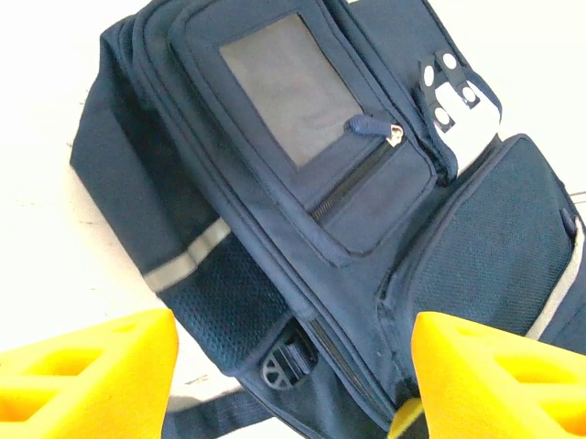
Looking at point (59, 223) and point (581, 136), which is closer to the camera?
point (59, 223)

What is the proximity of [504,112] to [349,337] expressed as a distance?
576 millimetres

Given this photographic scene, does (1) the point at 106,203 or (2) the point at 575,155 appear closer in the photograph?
(1) the point at 106,203

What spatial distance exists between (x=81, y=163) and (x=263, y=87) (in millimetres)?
108

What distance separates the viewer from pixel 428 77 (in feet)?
0.923

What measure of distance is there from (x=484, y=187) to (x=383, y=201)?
0.087m

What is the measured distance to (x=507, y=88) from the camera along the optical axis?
0.557 metres

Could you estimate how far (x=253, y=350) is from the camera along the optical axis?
0.202 metres

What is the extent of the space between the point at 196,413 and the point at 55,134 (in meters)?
0.189

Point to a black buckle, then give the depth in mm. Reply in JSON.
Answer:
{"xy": [288, 362], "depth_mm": 217}

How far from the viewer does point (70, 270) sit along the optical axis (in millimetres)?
197

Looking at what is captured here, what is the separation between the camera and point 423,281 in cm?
20.3

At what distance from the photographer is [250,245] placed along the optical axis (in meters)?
0.192

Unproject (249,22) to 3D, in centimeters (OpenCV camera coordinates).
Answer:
(-2.5, -11.7, 21.2)

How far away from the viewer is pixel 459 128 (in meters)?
0.280

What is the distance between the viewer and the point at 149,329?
0.261 feet

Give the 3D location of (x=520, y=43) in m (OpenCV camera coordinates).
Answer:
(0.314, -0.240, 0.487)

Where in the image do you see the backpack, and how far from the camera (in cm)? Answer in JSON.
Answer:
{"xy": [303, 119], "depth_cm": 21.3}
